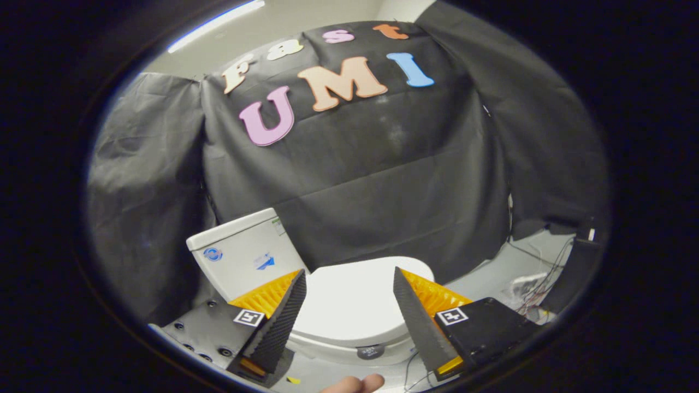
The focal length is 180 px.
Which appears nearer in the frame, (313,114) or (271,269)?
(271,269)

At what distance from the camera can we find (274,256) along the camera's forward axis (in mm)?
518

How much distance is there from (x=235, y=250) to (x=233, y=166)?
580mm

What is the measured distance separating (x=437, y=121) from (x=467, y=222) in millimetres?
582

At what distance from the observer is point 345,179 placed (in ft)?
2.51

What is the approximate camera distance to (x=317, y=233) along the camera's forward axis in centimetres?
78.8

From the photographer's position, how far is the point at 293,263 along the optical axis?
56.8 cm

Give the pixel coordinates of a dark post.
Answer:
(573, 273)

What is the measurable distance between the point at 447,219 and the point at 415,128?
50.9 cm

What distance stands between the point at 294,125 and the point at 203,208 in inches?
26.51

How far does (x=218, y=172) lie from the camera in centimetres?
74.2

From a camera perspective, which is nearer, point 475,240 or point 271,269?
point 271,269

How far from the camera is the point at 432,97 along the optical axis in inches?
26.09

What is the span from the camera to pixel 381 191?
0.77 meters

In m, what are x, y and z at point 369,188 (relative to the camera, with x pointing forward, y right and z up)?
(0.767, 0.070, 0.078)

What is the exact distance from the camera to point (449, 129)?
2.377 ft

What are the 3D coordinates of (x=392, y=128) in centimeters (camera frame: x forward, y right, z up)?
(71.7, 17.6, 38.3)

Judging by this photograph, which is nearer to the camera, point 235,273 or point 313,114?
point 235,273
